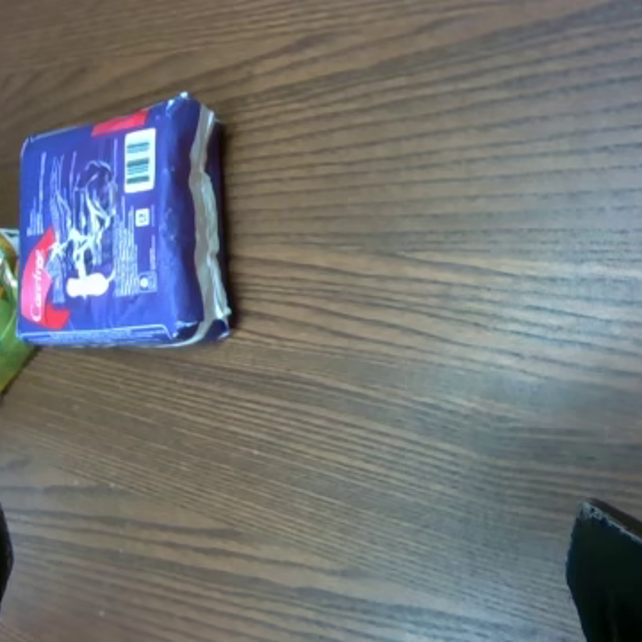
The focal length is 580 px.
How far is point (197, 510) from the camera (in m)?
0.34
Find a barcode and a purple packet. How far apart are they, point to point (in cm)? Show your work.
Barcode: at (141, 139), depth ≈ 30.3 cm
Purple packet: at (122, 181), depth ≈ 30.6 cm
Difference across the image ≈ 2.4 cm
Depth difference = 30.6 - 30.3 = 0.3 cm
Straight-line distance = √(difference across the image² + depth difference²) = √(2.4² + 0.3²) = 2.4 cm
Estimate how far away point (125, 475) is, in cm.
37.0
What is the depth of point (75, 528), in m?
0.39
